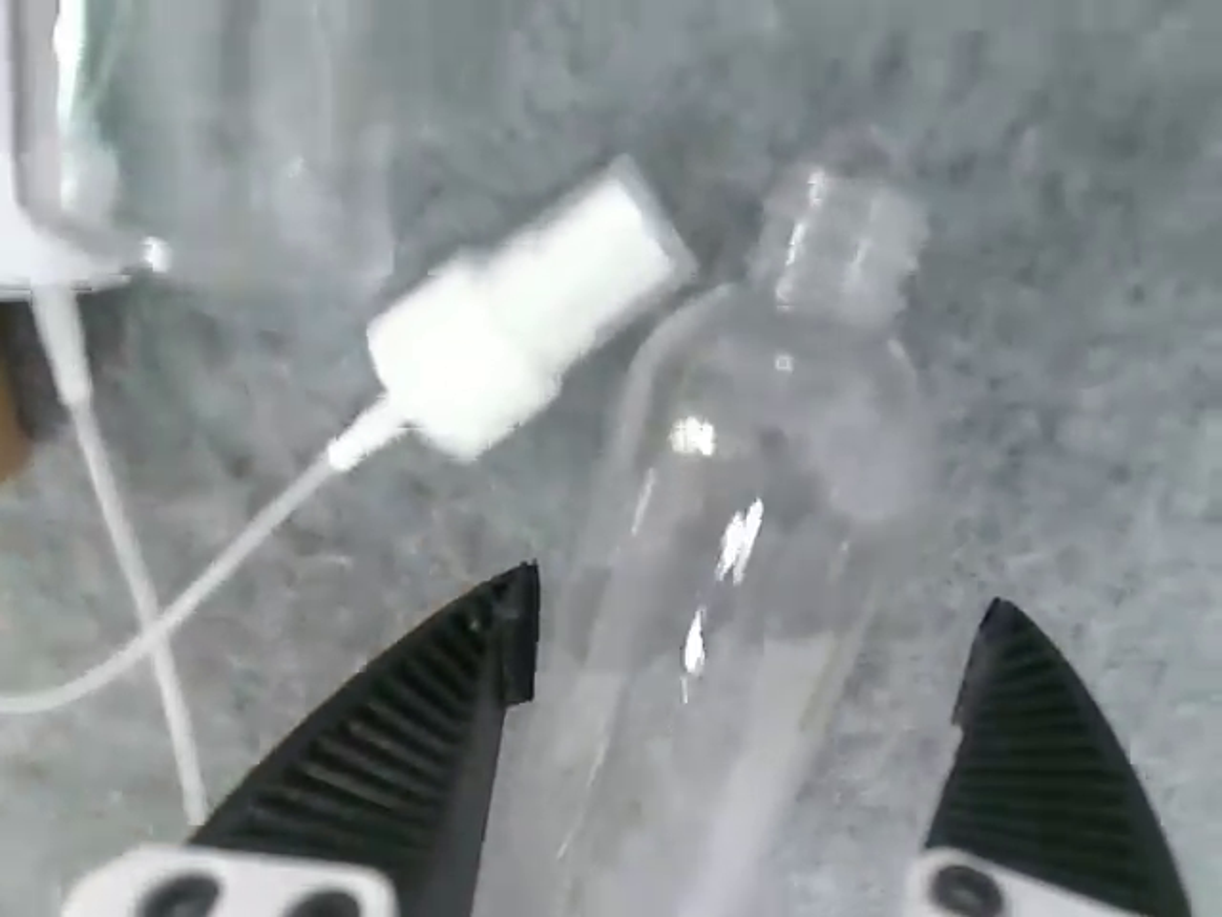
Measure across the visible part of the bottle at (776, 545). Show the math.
Real size: about 5.2 cm
Edges: (597, 489), (894, 582)
Apparent size = sqrt((894 - 597)^2 + (582 - 489)^2) = 311 px
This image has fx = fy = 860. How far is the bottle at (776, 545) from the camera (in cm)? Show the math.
Distance = focal length * real size / apparent size = 860 * 5.2 / 311 = 14.4 cm
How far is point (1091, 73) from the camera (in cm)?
11.2
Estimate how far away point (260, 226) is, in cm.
12.2
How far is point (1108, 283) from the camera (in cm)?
12.4
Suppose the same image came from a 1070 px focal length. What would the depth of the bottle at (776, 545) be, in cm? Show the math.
Distance = focal length * real size / apparent size = 1070 * 5.2 / 311 = 17.9 cm
